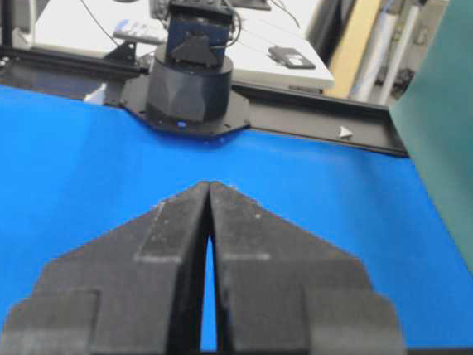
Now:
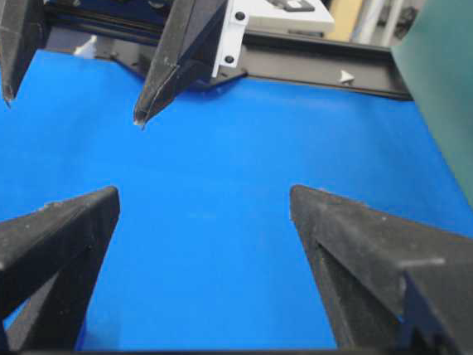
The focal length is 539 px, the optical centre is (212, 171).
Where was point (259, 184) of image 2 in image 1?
hidden
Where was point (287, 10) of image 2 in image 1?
[288, 67]
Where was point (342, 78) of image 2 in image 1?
[341, 133]
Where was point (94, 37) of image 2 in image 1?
[104, 85]
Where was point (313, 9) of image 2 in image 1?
[314, 67]
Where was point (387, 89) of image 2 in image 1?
[384, 146]
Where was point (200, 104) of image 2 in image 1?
[203, 152]
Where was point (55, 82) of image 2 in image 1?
[65, 126]
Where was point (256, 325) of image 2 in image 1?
out of view
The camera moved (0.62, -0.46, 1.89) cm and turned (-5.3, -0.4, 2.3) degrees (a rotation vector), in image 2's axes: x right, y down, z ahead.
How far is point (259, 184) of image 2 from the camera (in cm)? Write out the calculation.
Match in image 1: hidden, so can't triangulate
Estimated depth ≈ 61.4 cm
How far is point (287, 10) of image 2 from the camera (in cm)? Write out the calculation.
Match in image 1: (288, 67)
Lens distortion: small
With the camera's turn undone = (288, 67) rotated by (5.3, 0.4, -2.3) degrees = (288, 11)
Parallax in x = 288 − 287 = 1 px, too small to triangulate
Estimated depth ≈ 114.0 cm
